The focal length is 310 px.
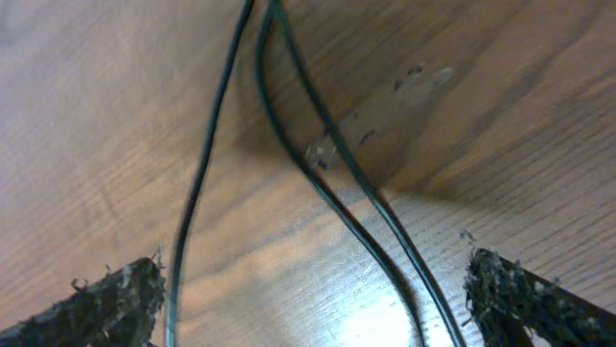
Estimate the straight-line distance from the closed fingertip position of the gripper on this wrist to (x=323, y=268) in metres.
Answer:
0.07

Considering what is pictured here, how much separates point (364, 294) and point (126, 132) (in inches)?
6.81

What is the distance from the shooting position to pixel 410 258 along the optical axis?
155 millimetres

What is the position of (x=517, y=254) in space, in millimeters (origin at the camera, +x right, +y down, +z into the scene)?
(98, 38, 143)

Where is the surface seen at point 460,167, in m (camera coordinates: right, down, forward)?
(0.074, -0.002, 0.149)

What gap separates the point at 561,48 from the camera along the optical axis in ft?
0.45

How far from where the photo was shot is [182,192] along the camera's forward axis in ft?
0.62

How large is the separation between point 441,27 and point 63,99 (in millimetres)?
239

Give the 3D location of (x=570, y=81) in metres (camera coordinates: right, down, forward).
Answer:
(0.117, -0.040, 0.137)

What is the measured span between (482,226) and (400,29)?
10.3cm

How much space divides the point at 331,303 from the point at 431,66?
0.13 m

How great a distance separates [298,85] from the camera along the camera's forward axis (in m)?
0.17

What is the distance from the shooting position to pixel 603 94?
0.439ft

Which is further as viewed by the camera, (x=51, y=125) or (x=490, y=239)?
(x=51, y=125)

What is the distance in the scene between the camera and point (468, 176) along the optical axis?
148 millimetres

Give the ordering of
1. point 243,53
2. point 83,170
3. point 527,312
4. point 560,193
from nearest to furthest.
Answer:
1. point 527,312
2. point 560,193
3. point 243,53
4. point 83,170

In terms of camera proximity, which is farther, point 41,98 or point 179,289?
point 41,98

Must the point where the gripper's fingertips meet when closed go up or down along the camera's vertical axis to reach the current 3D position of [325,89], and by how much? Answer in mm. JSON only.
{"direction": "up", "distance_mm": 79}

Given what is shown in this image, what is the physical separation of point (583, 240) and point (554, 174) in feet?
0.10

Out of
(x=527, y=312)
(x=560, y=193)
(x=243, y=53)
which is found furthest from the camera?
(x=243, y=53)

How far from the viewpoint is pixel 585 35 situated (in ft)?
0.44

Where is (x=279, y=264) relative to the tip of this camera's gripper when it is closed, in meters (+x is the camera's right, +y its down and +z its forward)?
(-0.014, 0.016, 0.078)

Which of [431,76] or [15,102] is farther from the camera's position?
[15,102]

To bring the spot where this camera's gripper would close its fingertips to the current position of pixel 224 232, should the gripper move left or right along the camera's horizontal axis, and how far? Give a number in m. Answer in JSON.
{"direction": "left", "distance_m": 0.046}

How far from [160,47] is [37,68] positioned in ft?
0.33

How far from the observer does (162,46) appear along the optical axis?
7.50 inches

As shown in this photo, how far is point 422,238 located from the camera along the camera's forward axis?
0.15 m
